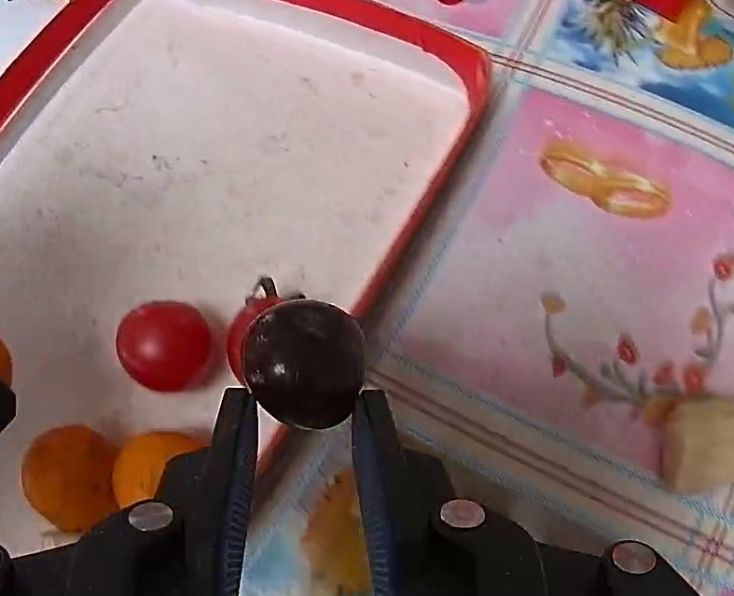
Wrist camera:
Q: the camera and the spot at x=253, y=157 less than 15 cm apart?
A: nope
Q: the camera and the spot at x=199, y=511 less than 3 cm apart?
A: nope
Q: the camera and the spot at x=205, y=494 less than 4 cm apart?
A: nope
Q: the camera and the spot at x=665, y=339 less than 40 cm apart?
A: yep
Q: the camera and the spot at x=341, y=181 less than 50 cm apart?
A: yep
Q: the camera and the spot at x=587, y=152 less than 40 cm apart?
A: yep
Q: What distance is the spot at x=526, y=289 from the camera at?
A: 19.6 cm
